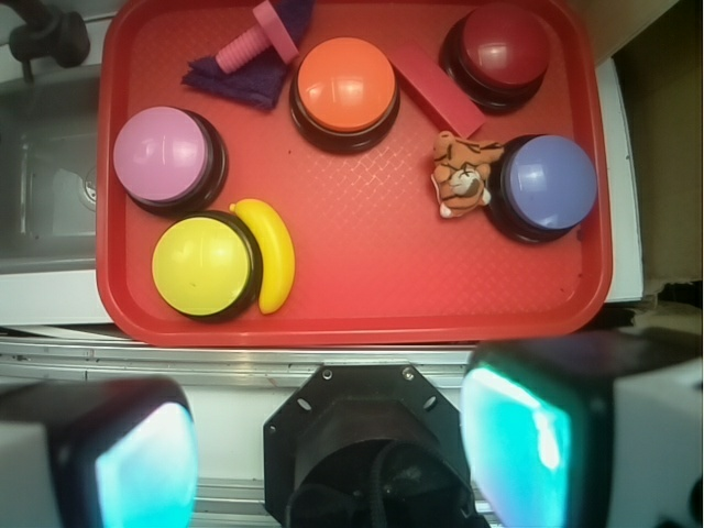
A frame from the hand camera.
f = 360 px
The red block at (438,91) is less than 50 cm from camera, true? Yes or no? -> Yes.
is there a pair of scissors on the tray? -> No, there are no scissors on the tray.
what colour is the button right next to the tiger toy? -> The button next to the tiger toy is blue.
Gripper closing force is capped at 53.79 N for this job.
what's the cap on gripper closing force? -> 53.79 N
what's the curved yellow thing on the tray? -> a toy banana
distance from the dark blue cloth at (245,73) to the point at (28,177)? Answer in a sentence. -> The estimated distance from the point at (28,177) to the dark blue cloth at (245,73) is 22.3 cm.
